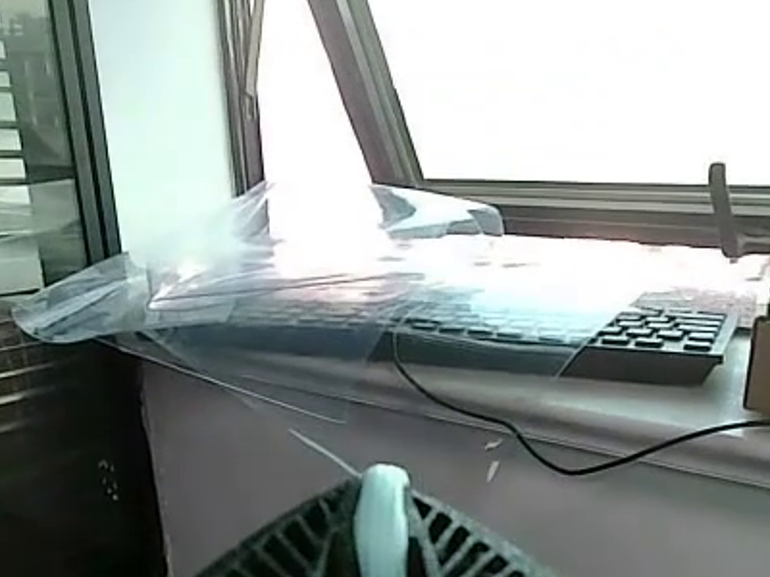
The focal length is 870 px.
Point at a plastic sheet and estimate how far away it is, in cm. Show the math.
Location: (353, 277)
Endpoints: (24, 300), (620, 300)
Apparent span = 620 - 24 = 596 px
Real span ≈ 54.8 cm
Distance from the camera = focal length · real span / apparent span = 870 · 54.8 / 596 = 80.0 cm
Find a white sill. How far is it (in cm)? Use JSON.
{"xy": [597, 422], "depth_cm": 58.6}
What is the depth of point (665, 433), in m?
0.561
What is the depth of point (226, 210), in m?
1.005
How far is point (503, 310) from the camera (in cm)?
71.2
